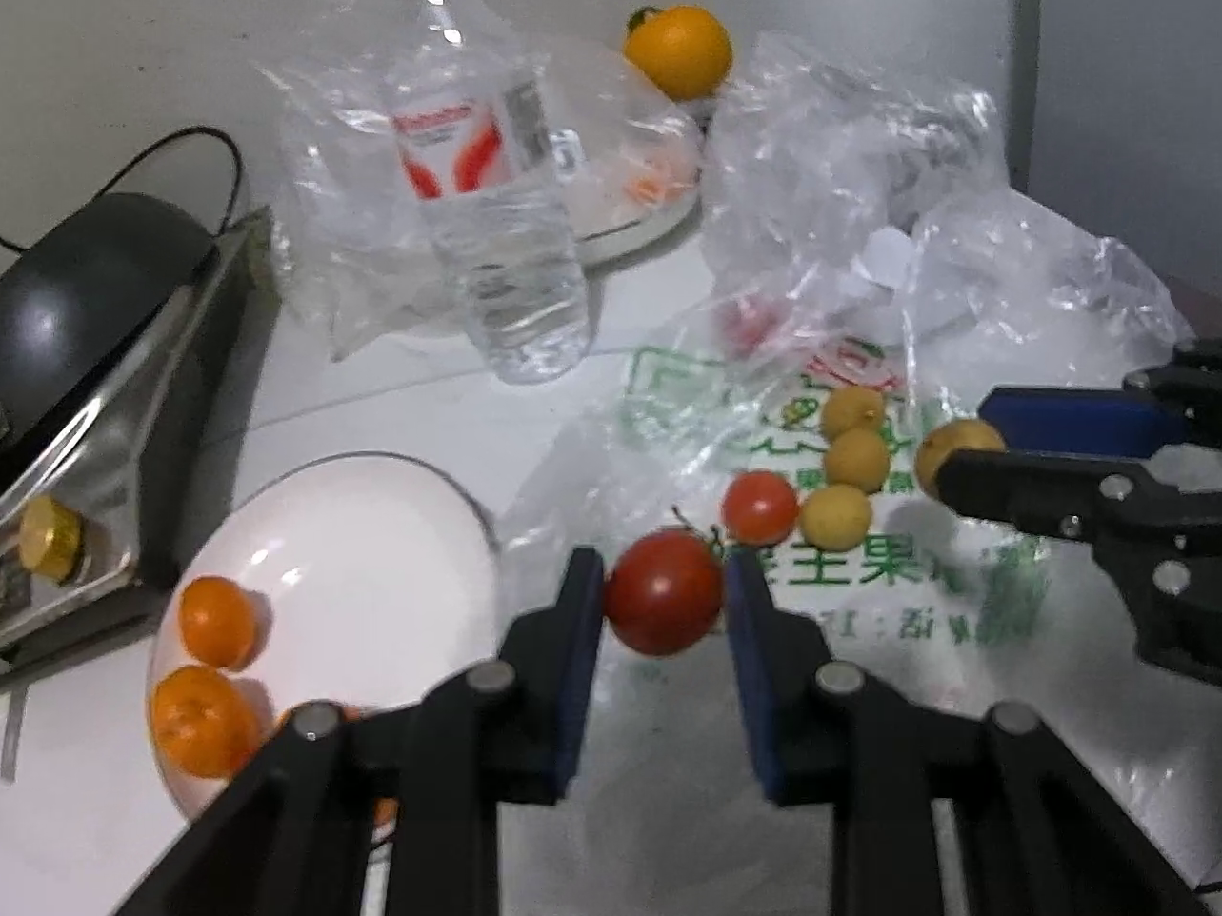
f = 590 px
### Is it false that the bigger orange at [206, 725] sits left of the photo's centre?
no

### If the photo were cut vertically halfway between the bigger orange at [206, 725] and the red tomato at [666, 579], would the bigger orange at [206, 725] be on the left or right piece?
left

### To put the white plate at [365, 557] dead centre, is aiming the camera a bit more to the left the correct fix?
yes

